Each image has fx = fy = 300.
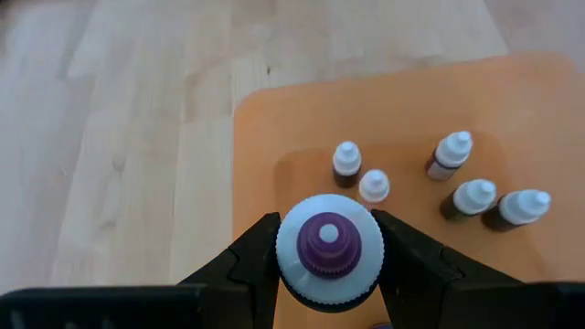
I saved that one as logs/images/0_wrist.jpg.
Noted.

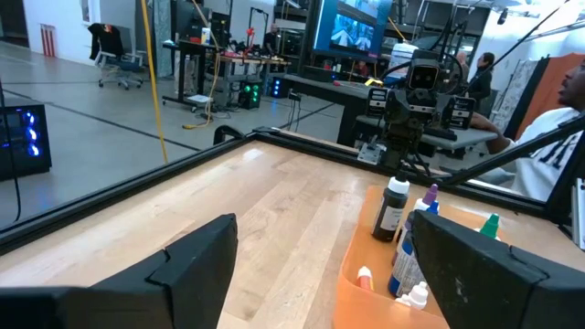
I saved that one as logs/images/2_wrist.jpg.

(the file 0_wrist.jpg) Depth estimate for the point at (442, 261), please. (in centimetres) 6.6 centimeters
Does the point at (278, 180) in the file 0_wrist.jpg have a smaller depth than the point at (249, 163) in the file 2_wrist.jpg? Yes
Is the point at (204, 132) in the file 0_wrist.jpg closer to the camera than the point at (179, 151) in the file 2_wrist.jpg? Yes
